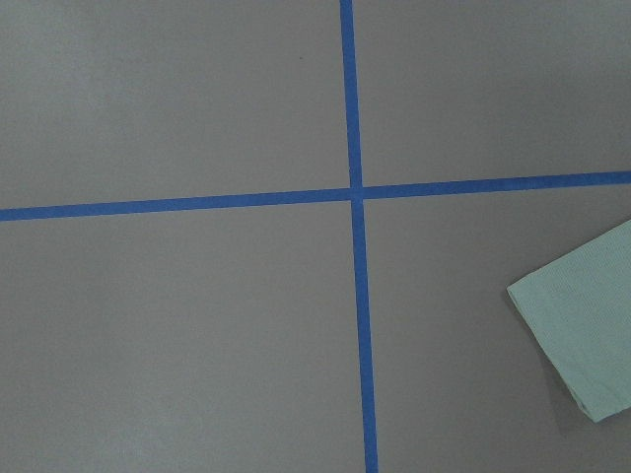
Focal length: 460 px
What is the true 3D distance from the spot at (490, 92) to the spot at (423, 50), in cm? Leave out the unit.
6.2
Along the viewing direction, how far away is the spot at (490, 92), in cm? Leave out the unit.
35.7
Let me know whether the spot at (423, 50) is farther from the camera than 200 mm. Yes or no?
yes
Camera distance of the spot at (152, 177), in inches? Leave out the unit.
14.8
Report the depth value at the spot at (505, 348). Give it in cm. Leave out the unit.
35.3
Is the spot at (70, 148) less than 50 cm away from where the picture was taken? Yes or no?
yes
